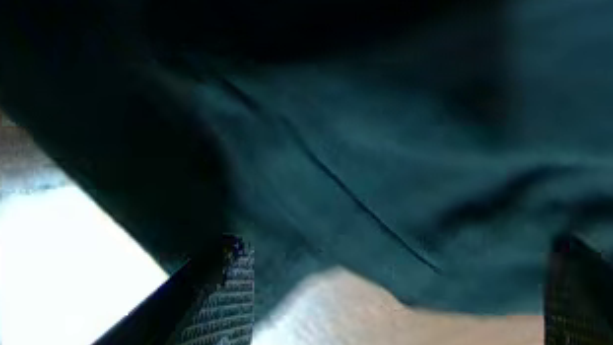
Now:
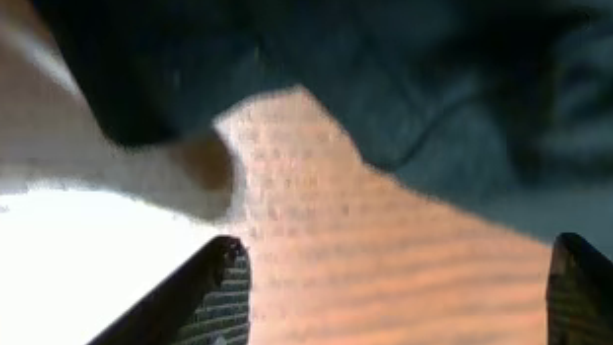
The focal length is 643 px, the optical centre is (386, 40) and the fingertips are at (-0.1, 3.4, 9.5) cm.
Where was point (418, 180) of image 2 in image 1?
[442, 306]
